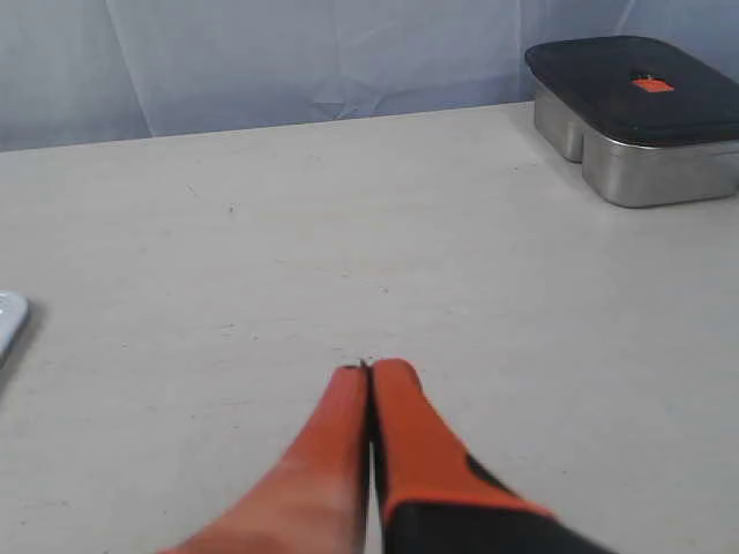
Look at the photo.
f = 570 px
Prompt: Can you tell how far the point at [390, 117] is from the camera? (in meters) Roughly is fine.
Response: 0.67 m.

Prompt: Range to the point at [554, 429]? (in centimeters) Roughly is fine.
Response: 31 cm.

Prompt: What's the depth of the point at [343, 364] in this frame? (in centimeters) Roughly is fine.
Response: 36 cm.

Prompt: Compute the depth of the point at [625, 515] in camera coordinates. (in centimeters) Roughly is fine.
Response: 27 cm.

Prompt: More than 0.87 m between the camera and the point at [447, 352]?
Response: No.

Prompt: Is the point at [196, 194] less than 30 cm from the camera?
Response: No.

